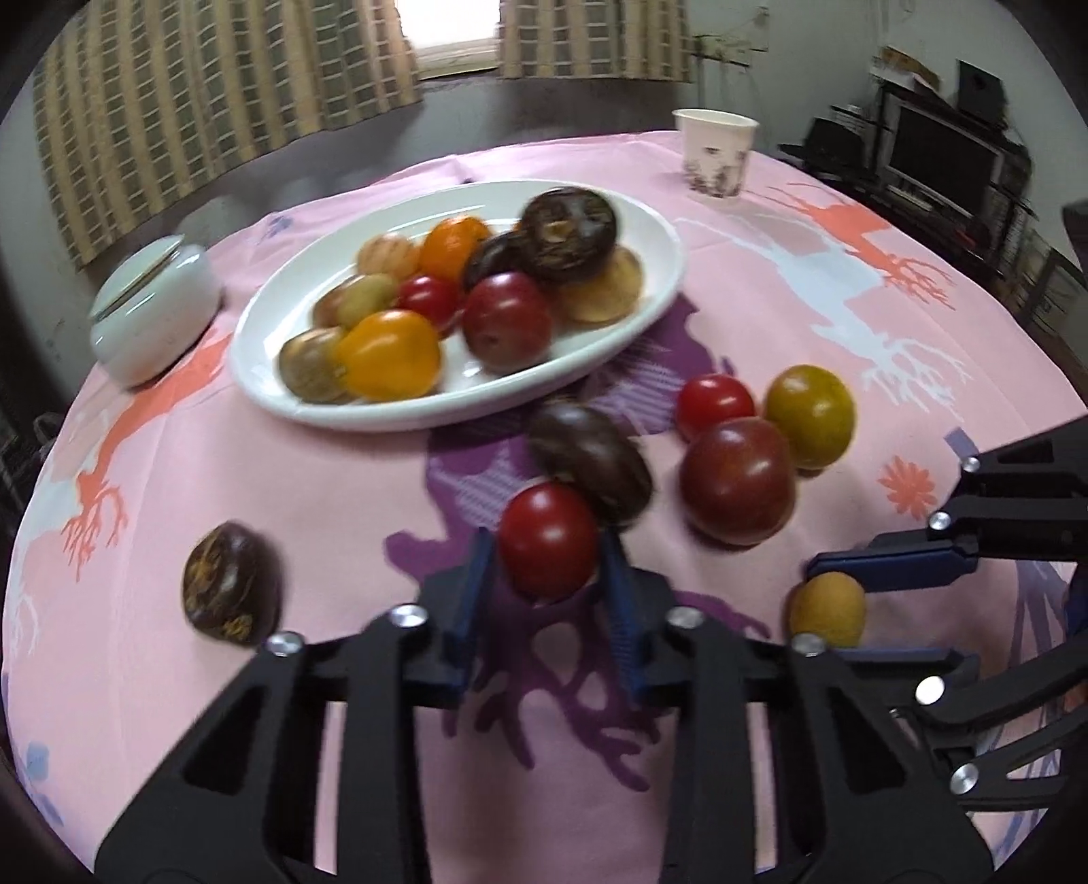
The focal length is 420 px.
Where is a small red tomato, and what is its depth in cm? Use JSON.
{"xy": [549, 540], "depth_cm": 10.8}
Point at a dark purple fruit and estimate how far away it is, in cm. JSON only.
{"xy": [589, 461], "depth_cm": 11.0}
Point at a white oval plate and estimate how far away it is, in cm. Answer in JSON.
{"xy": [652, 225], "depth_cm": 21.9}
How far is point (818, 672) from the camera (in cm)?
5.6
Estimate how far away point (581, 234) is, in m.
0.148
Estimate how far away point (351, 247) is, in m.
0.262
